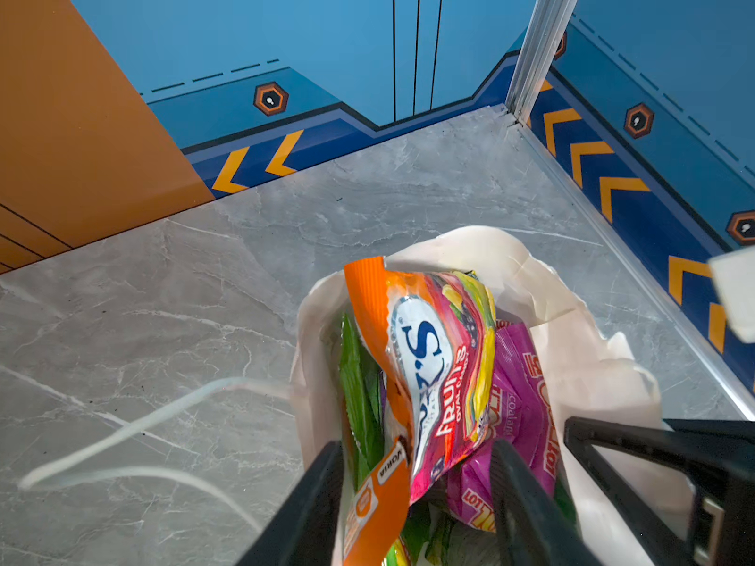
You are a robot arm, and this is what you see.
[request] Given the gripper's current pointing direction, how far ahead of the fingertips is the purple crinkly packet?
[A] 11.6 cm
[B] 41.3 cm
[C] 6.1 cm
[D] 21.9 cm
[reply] C
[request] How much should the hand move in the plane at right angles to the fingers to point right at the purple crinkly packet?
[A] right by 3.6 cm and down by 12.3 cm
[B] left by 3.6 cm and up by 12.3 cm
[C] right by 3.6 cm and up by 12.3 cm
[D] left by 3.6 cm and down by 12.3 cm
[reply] A
